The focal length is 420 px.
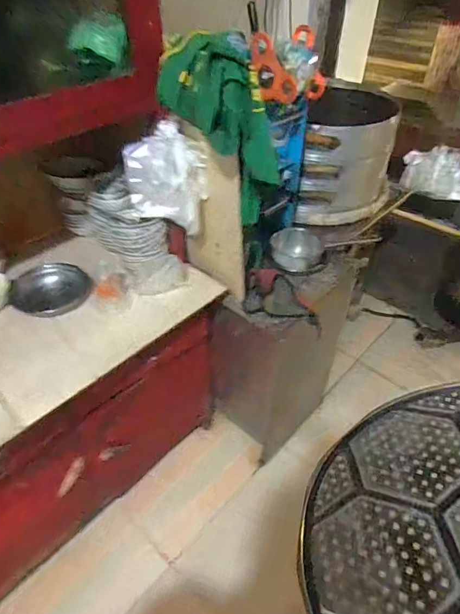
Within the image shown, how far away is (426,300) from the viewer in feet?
7.56

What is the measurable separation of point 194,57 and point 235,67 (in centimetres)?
8.8

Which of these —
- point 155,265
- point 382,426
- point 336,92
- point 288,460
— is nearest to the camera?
point 382,426

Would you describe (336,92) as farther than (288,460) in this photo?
No

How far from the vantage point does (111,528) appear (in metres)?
1.58

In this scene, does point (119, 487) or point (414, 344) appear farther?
point (414, 344)

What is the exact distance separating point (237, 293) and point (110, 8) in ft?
2.37

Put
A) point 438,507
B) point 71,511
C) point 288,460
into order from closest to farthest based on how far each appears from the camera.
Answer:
point 438,507
point 71,511
point 288,460

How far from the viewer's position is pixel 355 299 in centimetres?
247.9

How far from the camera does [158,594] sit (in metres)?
1.52

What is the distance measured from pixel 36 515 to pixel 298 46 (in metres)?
1.64

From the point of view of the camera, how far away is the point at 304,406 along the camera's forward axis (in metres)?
1.84

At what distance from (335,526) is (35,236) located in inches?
48.47

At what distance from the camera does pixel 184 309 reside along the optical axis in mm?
1243

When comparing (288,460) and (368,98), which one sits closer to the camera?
(368,98)

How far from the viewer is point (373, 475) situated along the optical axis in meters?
0.63

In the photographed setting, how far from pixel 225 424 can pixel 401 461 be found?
3.750 ft

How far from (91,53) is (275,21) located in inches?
41.57

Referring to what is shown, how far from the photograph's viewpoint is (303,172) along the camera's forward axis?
1.49 meters

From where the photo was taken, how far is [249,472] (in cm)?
169.8

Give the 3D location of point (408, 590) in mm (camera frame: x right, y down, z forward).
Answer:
(204, 324, 486)

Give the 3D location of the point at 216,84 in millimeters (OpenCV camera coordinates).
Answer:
(-26, -416, 786)

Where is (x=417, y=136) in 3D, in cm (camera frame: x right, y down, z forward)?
(97.4, -88.7, 219.5)
